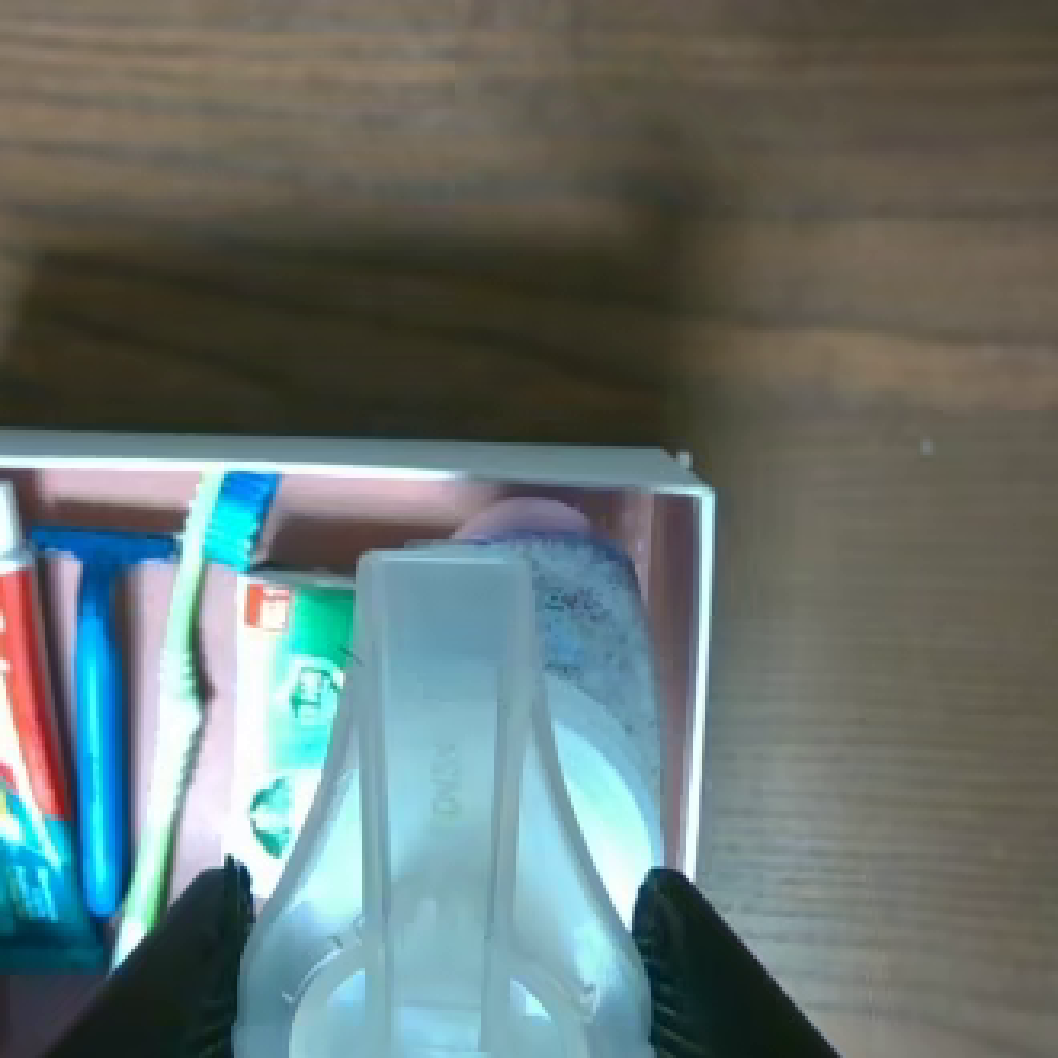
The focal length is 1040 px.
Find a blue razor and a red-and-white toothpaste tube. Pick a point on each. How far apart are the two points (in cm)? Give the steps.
Blue razor: at (110, 549), depth ≈ 27.8 cm
Red-and-white toothpaste tube: at (46, 931), depth ≈ 30.2 cm
Offset across the image ≈ 11.4 cm
Depth offset = 30.2 - 27.8 = 2.4 cm
Distance = sqrt(offset across the image^2 + depth offset^2) = sqrt(11.4^2 + 2.4^2) = 11.6 cm
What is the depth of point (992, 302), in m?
0.25
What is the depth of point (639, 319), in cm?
26.3
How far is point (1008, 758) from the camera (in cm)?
27.4
